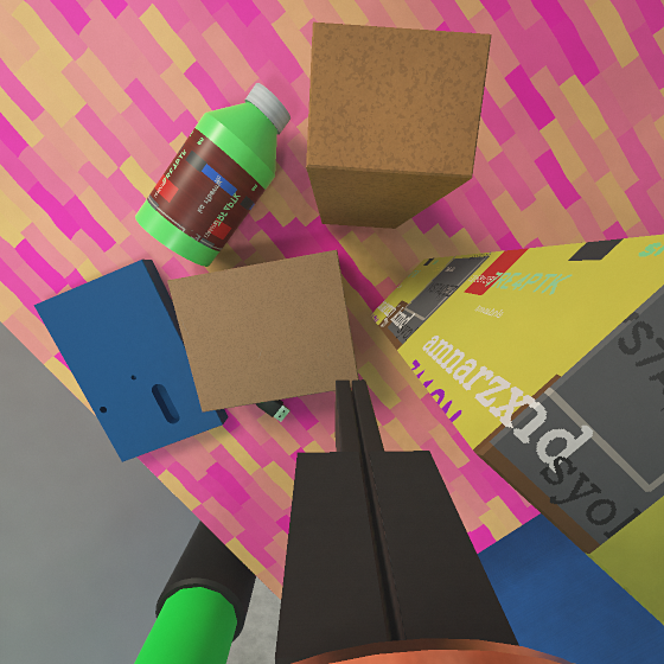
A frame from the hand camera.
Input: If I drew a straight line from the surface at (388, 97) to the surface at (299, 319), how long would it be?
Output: Roughly 6 inches
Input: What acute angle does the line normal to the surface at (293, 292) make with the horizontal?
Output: Roughly 90°
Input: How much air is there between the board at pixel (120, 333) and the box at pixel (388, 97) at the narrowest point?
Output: Roughly 6 inches
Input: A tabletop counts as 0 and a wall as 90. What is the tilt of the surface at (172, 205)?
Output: Roughly 4°
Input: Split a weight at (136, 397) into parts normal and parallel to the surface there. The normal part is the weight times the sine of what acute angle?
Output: Roughly 90°
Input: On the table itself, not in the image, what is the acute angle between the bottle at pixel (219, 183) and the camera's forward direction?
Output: Roughly 37°
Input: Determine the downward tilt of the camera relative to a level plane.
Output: Roughly 79°
